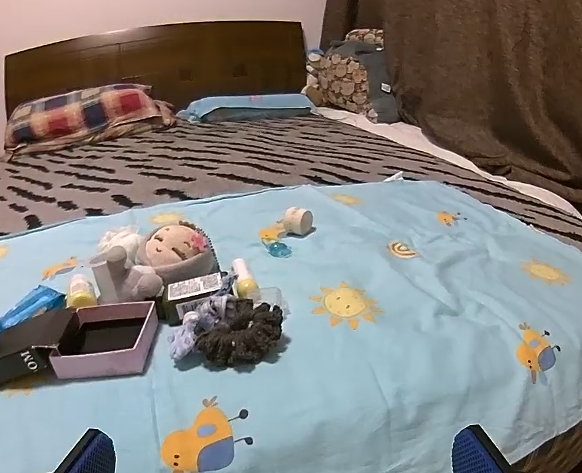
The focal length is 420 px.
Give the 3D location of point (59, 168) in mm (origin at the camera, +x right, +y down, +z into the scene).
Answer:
(-715, -244, 1153)

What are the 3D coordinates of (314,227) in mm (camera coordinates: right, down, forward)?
(31, -13, 562)

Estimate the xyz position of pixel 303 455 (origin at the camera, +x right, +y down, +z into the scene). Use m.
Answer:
(0.008, 0.135, 0.232)

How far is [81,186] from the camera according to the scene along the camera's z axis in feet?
2.895

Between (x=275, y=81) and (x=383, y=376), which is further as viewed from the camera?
(x=275, y=81)

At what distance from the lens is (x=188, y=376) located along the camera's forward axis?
0.924 feet

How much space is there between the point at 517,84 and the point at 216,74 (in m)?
1.410

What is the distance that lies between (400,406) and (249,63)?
6.574ft

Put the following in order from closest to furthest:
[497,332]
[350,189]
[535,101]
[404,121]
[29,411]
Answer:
[29,411], [497,332], [350,189], [535,101], [404,121]

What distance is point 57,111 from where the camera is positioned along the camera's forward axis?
141.2 cm

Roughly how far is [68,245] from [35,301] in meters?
0.189

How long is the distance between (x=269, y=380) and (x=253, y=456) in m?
0.062

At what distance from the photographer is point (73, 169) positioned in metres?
1.103

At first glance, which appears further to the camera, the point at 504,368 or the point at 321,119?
the point at 321,119

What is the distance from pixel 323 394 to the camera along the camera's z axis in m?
0.268

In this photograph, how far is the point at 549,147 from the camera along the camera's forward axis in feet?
3.161

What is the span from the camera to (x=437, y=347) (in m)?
0.314

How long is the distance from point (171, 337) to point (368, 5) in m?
2.065

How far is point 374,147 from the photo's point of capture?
1206mm

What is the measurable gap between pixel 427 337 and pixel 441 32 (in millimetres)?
1290

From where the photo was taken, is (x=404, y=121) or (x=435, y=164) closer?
(x=435, y=164)

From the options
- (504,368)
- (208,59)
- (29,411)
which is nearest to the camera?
(29,411)

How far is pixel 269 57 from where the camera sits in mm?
1998
